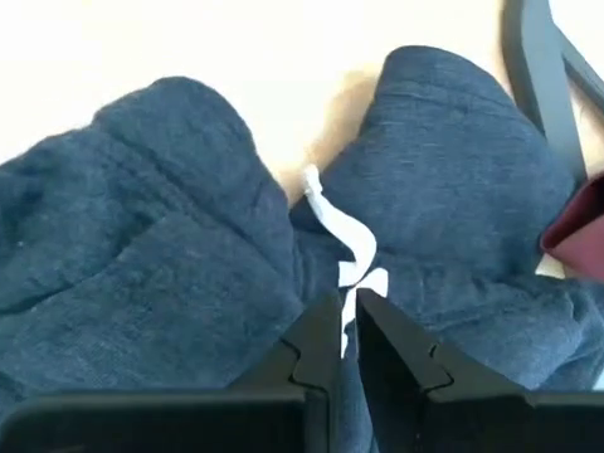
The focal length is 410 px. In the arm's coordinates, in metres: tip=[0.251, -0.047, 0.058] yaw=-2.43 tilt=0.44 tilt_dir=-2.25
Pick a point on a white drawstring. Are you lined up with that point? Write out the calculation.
White drawstring: at (355, 237)
Spot straight below the gripper: (302, 269)
Offset right in the picture ≈ 0.024 m
Offset up in the picture ≈ 0.005 m
Picture right, in the arm's axes = (cos(yaw), sin(yaw)) = (cos(-2.43), sin(-2.43)) = (-0.757, -0.653)
Picture up, in the arm's axes = (-sin(yaw), cos(yaw)) = (0.653, -0.757)
Move = offset right × picture right + offset up × picture up = 0.024 × (-0.757, -0.653) + 0.005 × (0.653, -0.757) = (-0.015, -0.019) m
New position = tip + move = (0.251, -0.047) + (-0.015, -0.019) = (0.236, -0.066) m
Length of the move = √((-0.015)² + (-0.019)²) = 0.024 m
Lined up (within 0.02 m)? 0.024 ≥ 0.02, so no
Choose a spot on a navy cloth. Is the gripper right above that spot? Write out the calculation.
Navy cloth: at (127, 252)
Spot straight below the gripper: (302, 269)
Offset right in the picture ≈ -0.052 m
Offset up in the picture ≈ 0.021 m
Picture right, in the arm's axes = (cos(yaw), sin(yaw)) = (cos(-2.43), sin(-2.43)) = (-0.757, -0.653)
Picture up, in the arm's axes = (-sin(yaw), cos(yaw)) = (0.653, -0.757)
Move = offset right × picture right + offset up × picture up = -0.052 × (-0.757, -0.653) + 0.021 × (0.653, -0.757) = (0.053, 0.018) m
New position = tip + move = (0.251, -0.047) + (0.053, 0.018) = (0.304, -0.029) m
Length of the move = √(0.053² + 0.018²) = 0.056 m
Lined up (within 0.02 m)? 0.056 ≥ 0.02, so no
